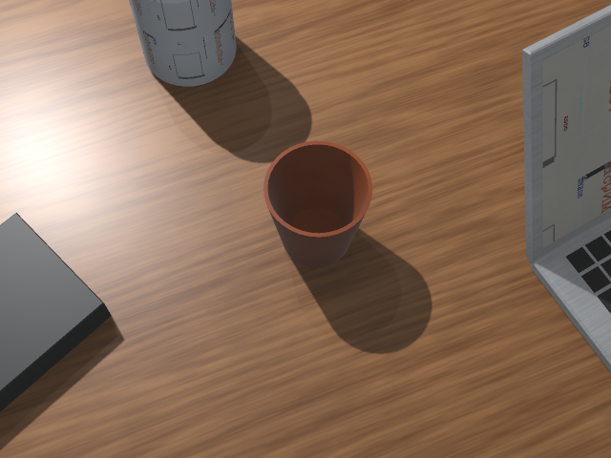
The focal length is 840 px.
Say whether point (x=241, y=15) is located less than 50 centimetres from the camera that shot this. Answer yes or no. no
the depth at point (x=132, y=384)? It's roughly 62.1 centimetres from the lens.
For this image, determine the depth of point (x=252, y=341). About 63.6 centimetres.
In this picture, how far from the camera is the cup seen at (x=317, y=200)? 67.3 centimetres, roughly.
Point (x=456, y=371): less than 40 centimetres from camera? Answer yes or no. no
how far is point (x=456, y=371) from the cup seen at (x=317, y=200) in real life Approximately 17.1 centimetres.
